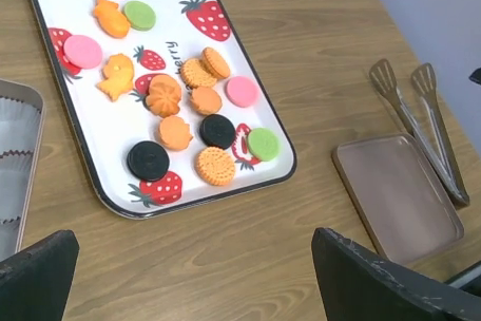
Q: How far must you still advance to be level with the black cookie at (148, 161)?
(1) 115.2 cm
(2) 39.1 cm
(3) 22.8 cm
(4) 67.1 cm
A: (3)
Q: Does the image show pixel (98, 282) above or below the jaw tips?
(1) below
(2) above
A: (1)
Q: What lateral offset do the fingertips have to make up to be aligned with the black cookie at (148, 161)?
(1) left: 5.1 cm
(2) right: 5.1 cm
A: (1)
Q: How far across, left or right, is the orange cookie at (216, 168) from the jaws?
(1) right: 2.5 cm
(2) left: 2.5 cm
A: (1)
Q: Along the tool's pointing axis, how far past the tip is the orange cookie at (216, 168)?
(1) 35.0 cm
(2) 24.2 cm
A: (2)
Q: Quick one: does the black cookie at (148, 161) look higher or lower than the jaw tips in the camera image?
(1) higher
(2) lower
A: (1)
